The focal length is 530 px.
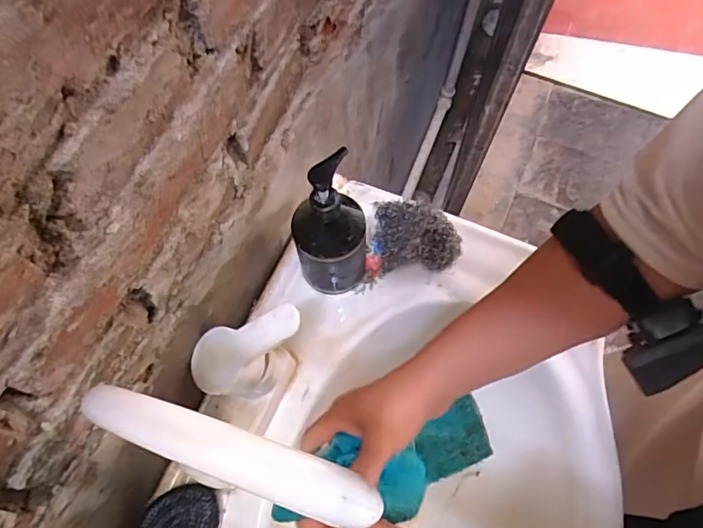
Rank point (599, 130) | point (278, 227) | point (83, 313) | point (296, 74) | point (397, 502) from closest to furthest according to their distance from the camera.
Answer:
1. point (83, 313)
2. point (397, 502)
3. point (296, 74)
4. point (278, 227)
5. point (599, 130)

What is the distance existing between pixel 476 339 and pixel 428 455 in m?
0.285

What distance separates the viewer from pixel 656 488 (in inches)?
18.49

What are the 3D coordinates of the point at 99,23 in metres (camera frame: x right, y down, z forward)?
(-0.109, -0.104, 0.228)

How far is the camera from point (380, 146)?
888 mm

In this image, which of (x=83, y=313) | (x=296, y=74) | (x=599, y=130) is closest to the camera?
(x=83, y=313)

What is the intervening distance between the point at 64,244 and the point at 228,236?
18.0cm

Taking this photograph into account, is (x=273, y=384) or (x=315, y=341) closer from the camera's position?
(x=273, y=384)

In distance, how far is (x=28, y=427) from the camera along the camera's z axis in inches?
11.68

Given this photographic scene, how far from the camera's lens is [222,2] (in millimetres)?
301

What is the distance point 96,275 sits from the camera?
0.289 m

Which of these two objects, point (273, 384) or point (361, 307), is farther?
point (361, 307)

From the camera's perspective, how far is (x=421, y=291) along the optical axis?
23.10 inches

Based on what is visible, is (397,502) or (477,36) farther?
(477,36)

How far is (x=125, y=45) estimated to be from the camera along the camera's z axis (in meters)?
0.251

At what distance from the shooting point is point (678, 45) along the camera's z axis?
207.1cm

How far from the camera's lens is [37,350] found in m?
0.268

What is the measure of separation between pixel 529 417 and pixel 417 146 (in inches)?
33.53

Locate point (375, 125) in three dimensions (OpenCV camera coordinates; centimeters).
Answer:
(3.8, -21.6, 82.2)

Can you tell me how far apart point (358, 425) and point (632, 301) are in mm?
210

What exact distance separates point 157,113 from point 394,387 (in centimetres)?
24.0

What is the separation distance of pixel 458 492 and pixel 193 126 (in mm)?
490

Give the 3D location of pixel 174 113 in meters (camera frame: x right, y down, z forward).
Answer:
(-0.101, -0.086, 0.301)
